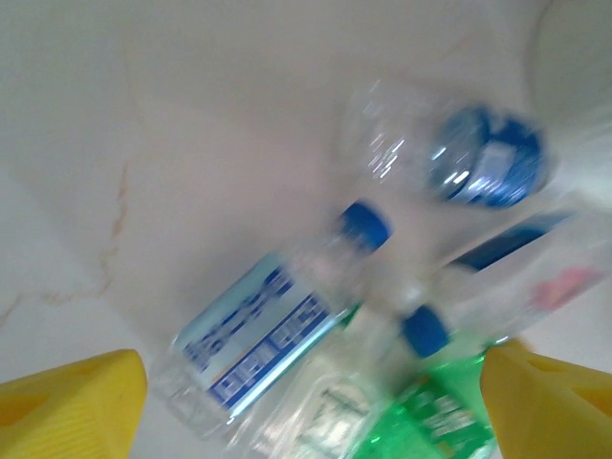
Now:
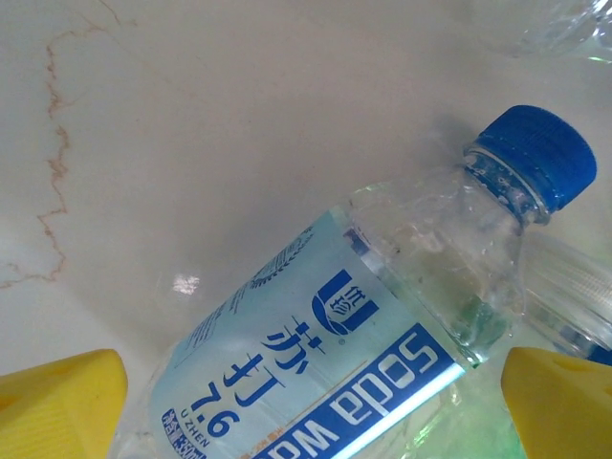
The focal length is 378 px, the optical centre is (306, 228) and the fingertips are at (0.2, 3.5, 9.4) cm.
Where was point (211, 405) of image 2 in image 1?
[211, 338]
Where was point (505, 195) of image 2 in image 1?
[351, 241]
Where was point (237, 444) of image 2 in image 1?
[223, 358]
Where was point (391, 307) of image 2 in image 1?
[300, 283]
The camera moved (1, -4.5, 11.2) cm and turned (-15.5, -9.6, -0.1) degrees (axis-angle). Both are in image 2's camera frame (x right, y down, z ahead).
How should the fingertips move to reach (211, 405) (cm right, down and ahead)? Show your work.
Same point in image 1: (211, 338)
Lens distortion: small
With the camera's turn undone = (211, 338) rotated by (15.5, 9.6, 0.1) degrees = (279, 231)
Disparity in y = 231 - 405 = -174 px
Pixels from centre = 231 - 228 = 3 px
Depth = (focal length × move down - pixels from centre × move ahead) / disparity = (378 × (-4.5) - 3 × 11.2) / (-174) = (-1701 - 33.6) / (-174) = -1734.6 / (-174) = 10.0 cm
Right of the camera = (x - centre x) × depth / focal length = (211 - 306) × 10.0 / 378 = -2.5 cm
Down from the camera = (y - centre y) × depth / focal length = (405 - 228) × 10.0 / 378 = 4.7 cm
From the fingertips = (right, down, depth) - fingertips = (-2.5, 4.7, 10.0) - (0.2, 3.5, 9.4) = (-2.7, 1.2, 0.6) cm
Would closing now pinch that exact spot? maybe
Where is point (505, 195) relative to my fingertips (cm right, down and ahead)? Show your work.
Same point in image 1: (351, 241)
Lens distortion: small
With the camera's turn undone = (351, 241) rotated by (15.5, 9.6, 0.1) degrees = (420, 136)
Disparity in x = 420 - 505 = -85 px
Pixels from centre = 420 - 306 = 114 px
Depth = (focal length × move right - pixels from centre × move ahead) / disparity = (378 × 1 - 114 × 11.2) / (-85) = (378 - 1276.8) / (-85) = -898.8 / (-85) = 10.6 cm
Right of the camera = (x - centre x) × depth / focal length = (505 - 306) × 10.6 / 378 = 5.6 cm
Down from the camera = (y - centre y) × depth / focal length = (195 - 228) × 10.6 / 378 = -0.9 cm
From the fingertips = (right, down, depth) - fingertips = (5.6, -0.9, 10.6) - (0.2, 3.5, 9.4) = (5.4, -4.4, 1.2) cm
Would closing now pinch that exact spot? no
